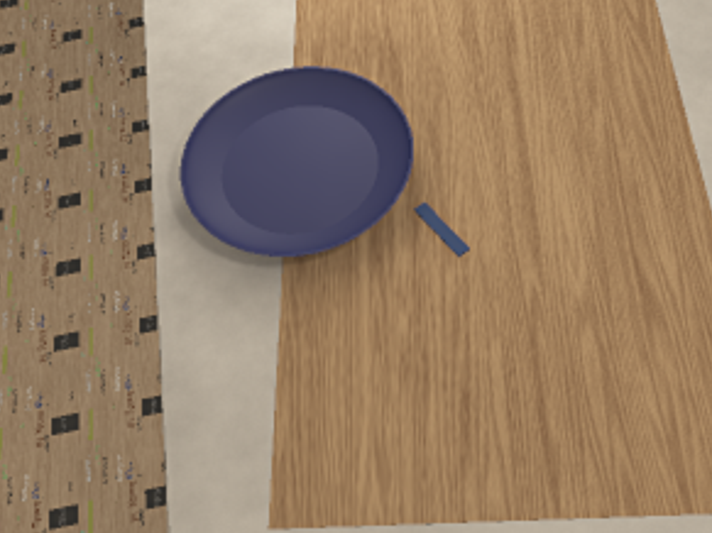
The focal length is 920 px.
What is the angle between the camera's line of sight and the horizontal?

around 59°

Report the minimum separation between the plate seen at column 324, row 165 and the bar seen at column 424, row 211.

around 0.9 inches

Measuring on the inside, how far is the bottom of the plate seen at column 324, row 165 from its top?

around 0.8 inches

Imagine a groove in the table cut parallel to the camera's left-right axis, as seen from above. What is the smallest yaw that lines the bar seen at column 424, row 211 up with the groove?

around 54°

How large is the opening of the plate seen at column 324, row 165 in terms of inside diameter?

around 9.2 inches

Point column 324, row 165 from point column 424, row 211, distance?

around 4.7 inches

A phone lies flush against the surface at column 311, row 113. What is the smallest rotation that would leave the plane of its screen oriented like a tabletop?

around 3°

